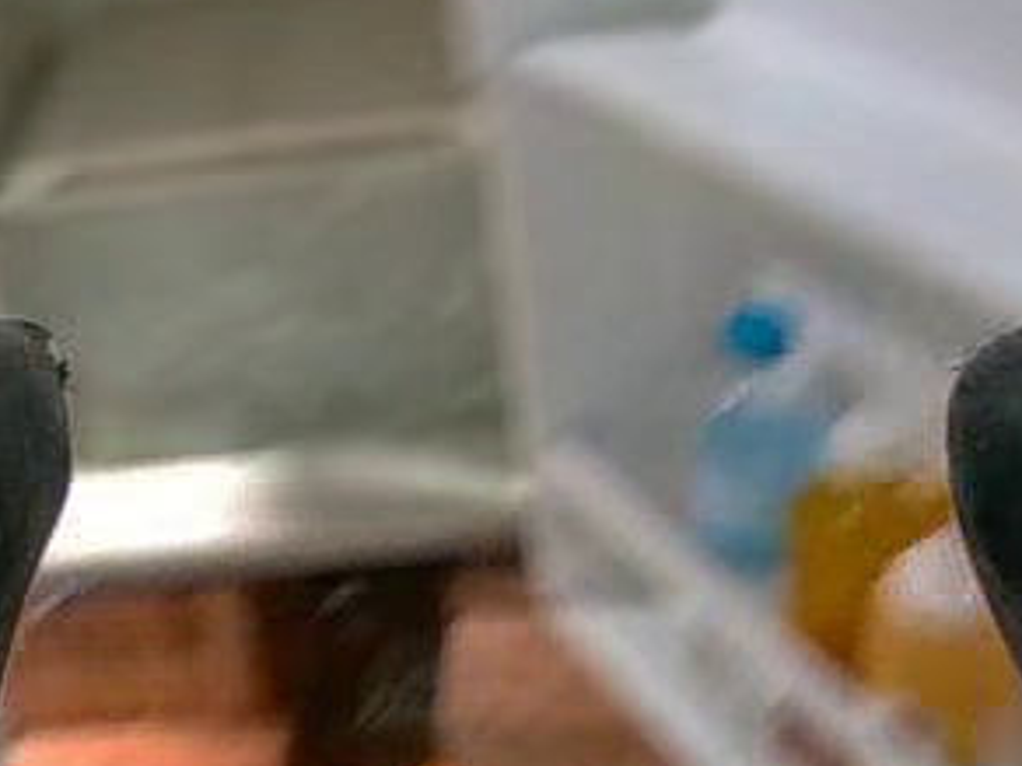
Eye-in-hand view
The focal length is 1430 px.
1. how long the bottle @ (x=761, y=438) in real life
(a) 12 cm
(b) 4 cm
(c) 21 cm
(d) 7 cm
(a) 12 cm
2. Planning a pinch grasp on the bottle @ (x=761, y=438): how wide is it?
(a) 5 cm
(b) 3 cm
(a) 5 cm
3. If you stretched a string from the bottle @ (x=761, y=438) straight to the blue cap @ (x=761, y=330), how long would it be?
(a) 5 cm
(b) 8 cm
(a) 5 cm
